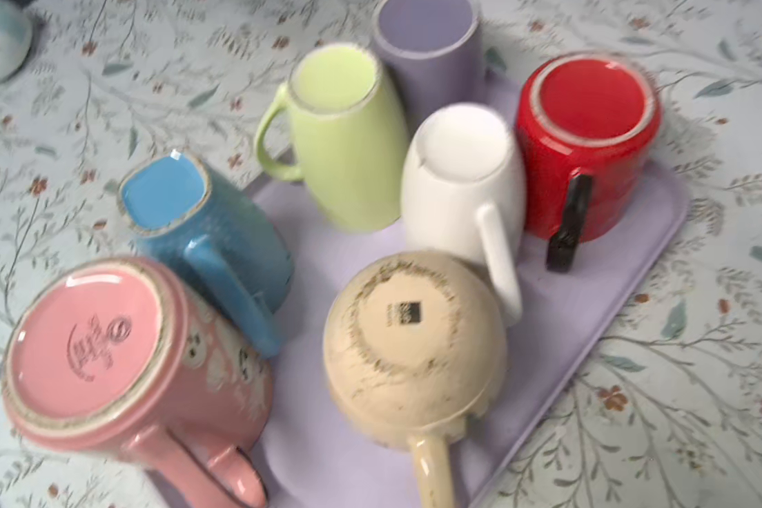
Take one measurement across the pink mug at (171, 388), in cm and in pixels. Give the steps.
Actual span ~ 13.3 cm
Endpoints: (22, 317), (261, 431)
Span in pixels = sqrt((261 - 22)**2 + (431 - 317)**2) = 265 px
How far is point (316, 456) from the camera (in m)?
0.29
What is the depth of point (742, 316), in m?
0.30
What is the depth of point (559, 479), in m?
0.27
